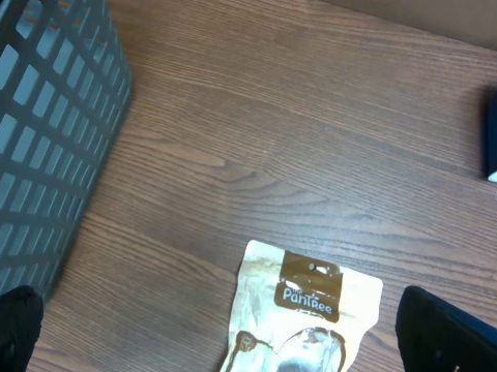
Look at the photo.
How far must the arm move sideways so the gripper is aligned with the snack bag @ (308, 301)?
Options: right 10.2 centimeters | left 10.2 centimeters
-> right 10.2 centimeters
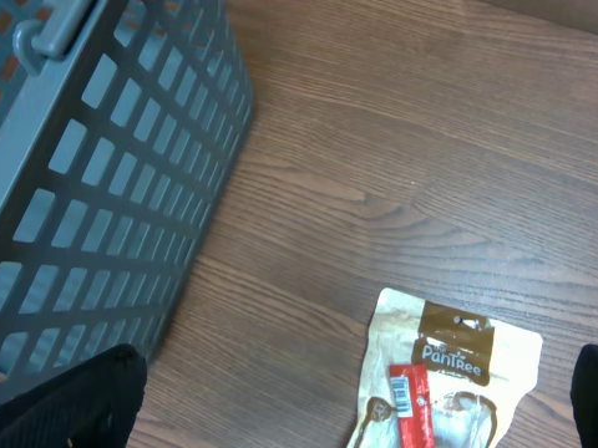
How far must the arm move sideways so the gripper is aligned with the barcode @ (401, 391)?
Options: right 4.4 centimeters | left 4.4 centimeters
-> right 4.4 centimeters
